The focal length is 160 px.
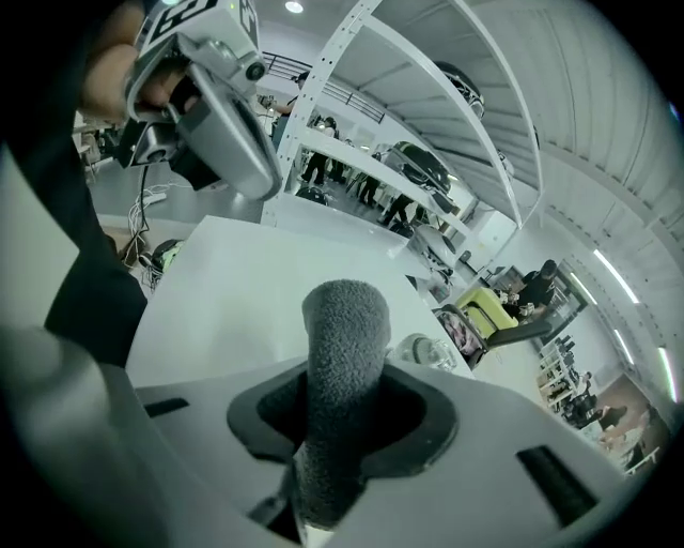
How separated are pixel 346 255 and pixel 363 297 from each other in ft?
1.29

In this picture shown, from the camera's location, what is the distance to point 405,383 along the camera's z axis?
0.206 ft

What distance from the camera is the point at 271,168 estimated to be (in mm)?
91

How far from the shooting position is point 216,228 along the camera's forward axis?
0.30 m

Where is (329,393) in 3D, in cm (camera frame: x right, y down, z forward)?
(-0.6, 5.2, 6.1)

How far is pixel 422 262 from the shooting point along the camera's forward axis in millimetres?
1158

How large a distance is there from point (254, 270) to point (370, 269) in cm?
30.7

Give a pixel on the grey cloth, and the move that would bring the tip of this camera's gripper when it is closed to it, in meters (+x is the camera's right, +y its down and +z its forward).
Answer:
(343, 352), offset (0.007, -0.018, -0.038)

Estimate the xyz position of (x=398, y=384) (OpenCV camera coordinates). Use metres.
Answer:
(0.025, 0.052, 0.065)

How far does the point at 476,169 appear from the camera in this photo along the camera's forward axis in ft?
2.71

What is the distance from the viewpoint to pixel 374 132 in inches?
163.42

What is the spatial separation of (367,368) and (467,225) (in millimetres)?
2167

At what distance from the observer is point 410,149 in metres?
0.73

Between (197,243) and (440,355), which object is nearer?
(440,355)

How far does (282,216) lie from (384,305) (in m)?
0.74

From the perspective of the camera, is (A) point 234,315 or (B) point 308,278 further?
(B) point 308,278

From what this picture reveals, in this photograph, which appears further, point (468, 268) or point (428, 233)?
point (468, 268)

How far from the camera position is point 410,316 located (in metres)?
0.38
